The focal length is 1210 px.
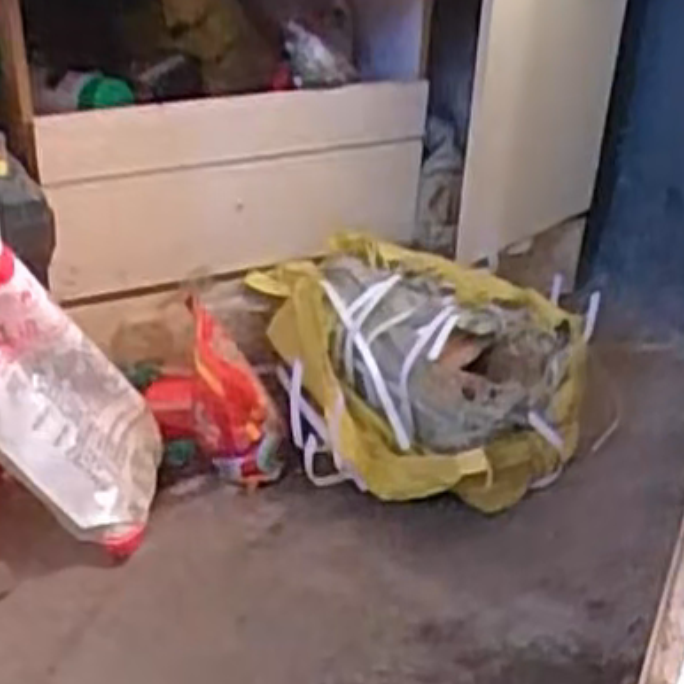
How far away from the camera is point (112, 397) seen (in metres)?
1.253

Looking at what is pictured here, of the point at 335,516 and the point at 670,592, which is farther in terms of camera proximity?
the point at 335,516

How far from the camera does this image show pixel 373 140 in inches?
57.84

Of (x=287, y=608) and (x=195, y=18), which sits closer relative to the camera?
(x=287, y=608)

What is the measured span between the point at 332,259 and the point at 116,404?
1.049ft

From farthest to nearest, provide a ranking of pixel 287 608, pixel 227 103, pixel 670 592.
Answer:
pixel 227 103 > pixel 287 608 > pixel 670 592

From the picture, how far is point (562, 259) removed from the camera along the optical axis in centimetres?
170.1

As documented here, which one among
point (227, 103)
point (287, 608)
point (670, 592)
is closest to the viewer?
point (670, 592)

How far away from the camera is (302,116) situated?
54.82 inches

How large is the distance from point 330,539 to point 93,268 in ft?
1.392

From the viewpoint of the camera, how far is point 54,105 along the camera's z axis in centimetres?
130.3

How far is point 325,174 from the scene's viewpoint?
4.757ft

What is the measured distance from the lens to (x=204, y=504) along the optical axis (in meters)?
1.301

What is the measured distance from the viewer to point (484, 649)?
1142 mm

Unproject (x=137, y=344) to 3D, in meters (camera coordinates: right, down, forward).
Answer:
(-0.235, 0.007, 1.433)

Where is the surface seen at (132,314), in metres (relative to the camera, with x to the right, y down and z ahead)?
(-0.234, -0.027, 1.402)

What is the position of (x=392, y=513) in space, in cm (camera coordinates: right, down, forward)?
(5.5, 18.5, 130.1)

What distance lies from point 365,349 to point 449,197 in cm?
24.9

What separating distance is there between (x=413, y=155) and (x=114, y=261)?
1.238ft

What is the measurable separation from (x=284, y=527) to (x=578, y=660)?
1.134 ft

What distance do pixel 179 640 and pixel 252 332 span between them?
0.424 metres

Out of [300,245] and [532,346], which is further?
[300,245]

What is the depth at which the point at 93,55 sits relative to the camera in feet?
4.926
